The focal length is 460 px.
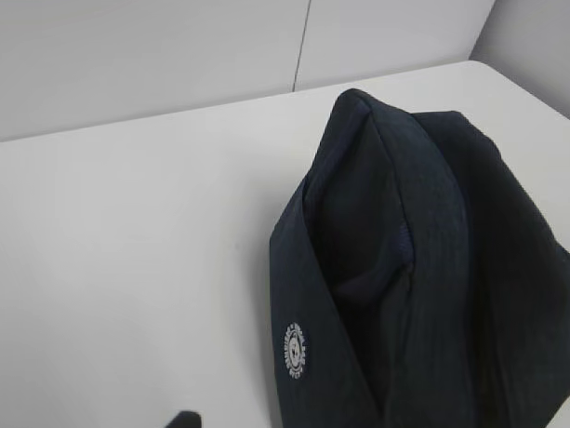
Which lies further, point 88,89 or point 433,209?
point 88,89

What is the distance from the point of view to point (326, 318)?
0.279m

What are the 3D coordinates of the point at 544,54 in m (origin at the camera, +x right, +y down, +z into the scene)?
(0.435, -0.268, 0.773)

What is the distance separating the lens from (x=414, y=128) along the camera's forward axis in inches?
10.93

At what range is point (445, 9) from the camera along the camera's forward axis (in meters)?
0.742

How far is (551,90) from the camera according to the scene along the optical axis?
2.549ft

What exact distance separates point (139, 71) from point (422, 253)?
1.387 feet

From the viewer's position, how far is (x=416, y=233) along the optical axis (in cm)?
23.1

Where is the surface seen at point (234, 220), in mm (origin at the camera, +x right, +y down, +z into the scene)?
(-51, 6, 466)

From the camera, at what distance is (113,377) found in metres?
0.343

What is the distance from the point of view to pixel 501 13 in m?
0.817

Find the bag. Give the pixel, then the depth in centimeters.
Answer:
(419, 274), 22.3 centimeters

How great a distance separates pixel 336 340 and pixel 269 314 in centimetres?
14.3

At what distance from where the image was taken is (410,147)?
0.262 m

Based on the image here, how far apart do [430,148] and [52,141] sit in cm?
41.8

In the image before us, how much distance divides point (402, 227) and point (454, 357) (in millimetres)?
65

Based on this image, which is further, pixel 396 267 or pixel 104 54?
pixel 104 54

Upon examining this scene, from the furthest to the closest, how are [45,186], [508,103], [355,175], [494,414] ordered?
[508,103]
[45,186]
[355,175]
[494,414]
